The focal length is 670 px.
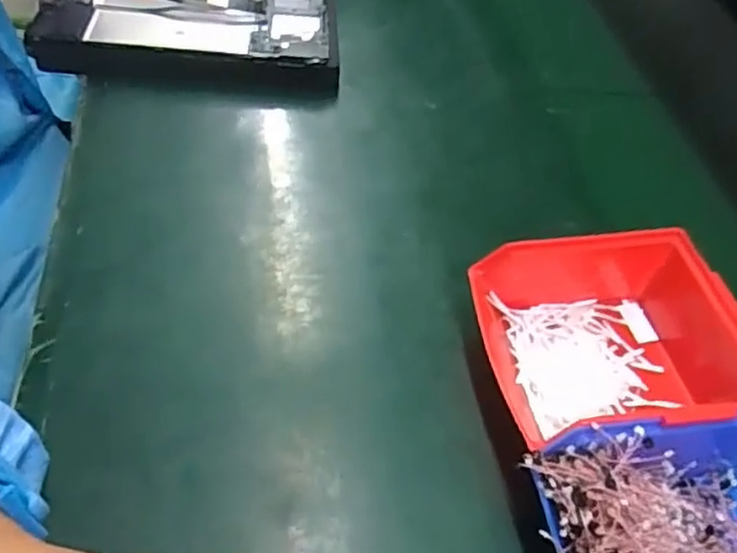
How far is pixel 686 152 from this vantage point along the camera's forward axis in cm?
64.6

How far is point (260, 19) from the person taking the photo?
0.567 metres

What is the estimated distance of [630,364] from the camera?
1.367 ft

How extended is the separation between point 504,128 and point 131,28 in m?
0.321

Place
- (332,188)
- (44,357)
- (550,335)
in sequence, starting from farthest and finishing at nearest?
1. (332,188)
2. (550,335)
3. (44,357)

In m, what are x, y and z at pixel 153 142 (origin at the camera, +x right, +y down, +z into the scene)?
(-0.164, -0.103, 0.505)

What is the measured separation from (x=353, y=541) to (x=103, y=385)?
0.159 meters

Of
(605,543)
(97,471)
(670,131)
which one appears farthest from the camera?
(670,131)

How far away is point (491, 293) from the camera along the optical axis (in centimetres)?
41.4

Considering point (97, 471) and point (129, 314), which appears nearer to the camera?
point (97, 471)

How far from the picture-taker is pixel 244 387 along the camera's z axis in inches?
15.17

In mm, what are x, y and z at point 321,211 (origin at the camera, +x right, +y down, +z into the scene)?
(-34, -47, 475)

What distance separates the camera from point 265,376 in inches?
15.37

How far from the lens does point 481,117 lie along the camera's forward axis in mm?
533

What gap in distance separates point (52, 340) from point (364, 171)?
242mm

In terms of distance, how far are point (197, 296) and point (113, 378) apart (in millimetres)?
71

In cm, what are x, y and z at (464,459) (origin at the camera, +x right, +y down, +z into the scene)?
(5.2, 9.8, 37.4)

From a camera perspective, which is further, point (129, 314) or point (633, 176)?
point (633, 176)

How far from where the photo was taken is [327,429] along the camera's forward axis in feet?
1.229

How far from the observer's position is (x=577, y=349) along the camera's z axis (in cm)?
41.5

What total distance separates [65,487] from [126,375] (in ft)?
0.217

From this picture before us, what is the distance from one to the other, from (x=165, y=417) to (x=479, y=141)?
305mm
